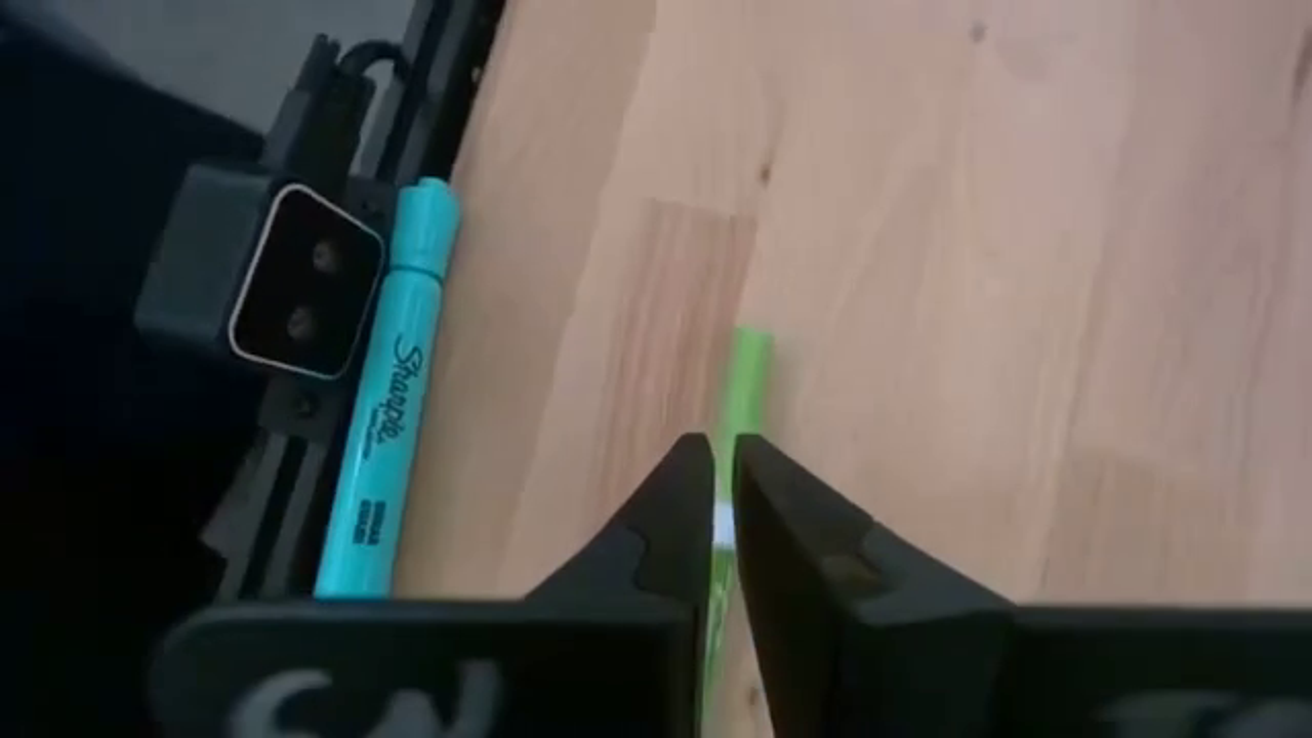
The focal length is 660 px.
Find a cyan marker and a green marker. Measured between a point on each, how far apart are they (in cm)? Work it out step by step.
Cyan marker: pixel (386, 400), depth ≈ 17.8 cm
Green marker: pixel (747, 382), depth ≈ 18.5 cm
Gap across the image ≈ 9.9 cm
Depth gap = 18.5 - 17.8 = 0.7 cm
Total distance = √(gap across the image² + depth gap²) = √(9.9² + 0.7²) = 9.9 cm
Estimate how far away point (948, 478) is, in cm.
17.8
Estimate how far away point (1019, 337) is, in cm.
18.3
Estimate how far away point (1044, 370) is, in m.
0.18
